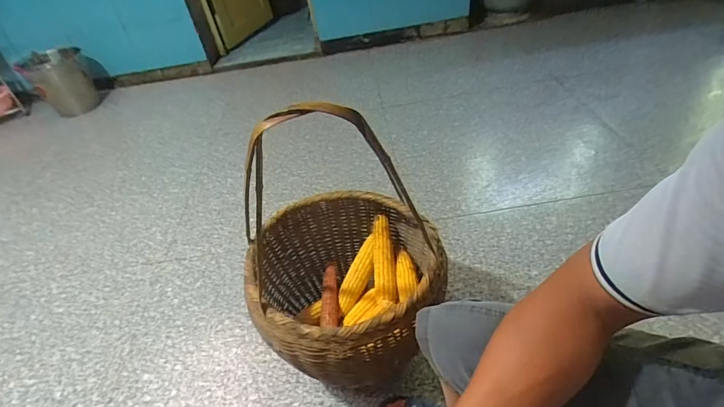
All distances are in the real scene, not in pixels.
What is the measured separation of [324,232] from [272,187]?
0.523 m

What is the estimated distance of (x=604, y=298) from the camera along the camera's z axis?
36.4 centimetres

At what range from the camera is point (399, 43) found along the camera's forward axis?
2270 millimetres

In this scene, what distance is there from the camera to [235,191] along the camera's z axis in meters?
1.441

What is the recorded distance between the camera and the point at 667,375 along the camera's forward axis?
38.7cm

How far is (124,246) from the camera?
1.314m

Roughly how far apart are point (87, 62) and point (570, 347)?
2.488 metres

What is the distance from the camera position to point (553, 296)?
377mm

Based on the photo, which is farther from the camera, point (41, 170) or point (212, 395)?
point (41, 170)

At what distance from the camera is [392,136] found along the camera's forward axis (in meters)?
1.649

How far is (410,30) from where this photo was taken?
230.8 cm

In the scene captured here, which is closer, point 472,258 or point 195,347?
point 195,347

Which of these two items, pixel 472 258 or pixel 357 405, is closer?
pixel 357 405

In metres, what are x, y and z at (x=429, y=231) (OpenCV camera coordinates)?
(0.134, 0.056, 0.797)

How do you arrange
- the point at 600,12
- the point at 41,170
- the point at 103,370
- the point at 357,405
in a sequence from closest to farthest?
the point at 357,405
the point at 103,370
the point at 41,170
the point at 600,12

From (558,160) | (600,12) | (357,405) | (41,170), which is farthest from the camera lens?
(600,12)

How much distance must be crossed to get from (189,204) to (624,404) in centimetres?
137.6

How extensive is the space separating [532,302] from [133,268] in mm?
1224

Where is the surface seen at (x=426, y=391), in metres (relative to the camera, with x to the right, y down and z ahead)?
(0.140, 0.405, 0.875)

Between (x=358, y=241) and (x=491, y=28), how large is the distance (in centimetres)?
179.8

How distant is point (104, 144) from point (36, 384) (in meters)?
1.121

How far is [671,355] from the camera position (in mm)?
413

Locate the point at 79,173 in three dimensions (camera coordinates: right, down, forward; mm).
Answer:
(-1152, -124, 1654)
